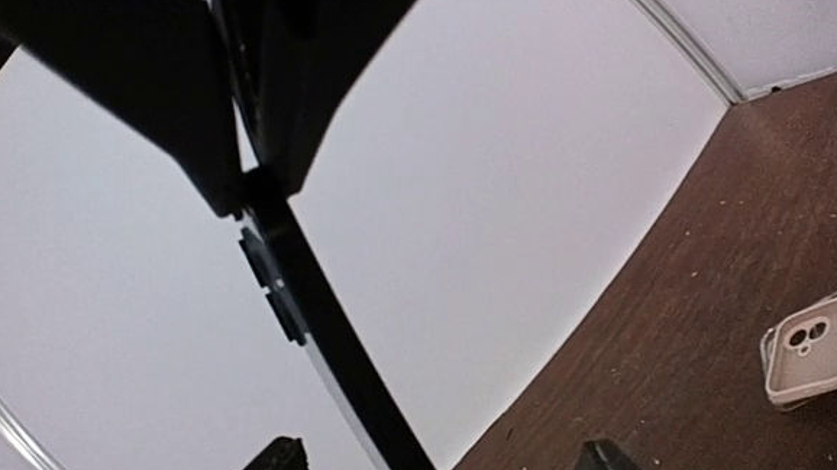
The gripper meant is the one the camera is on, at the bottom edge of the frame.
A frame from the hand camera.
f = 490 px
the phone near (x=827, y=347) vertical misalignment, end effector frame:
Down 9.9 cm.
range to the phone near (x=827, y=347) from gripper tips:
31.1 cm.
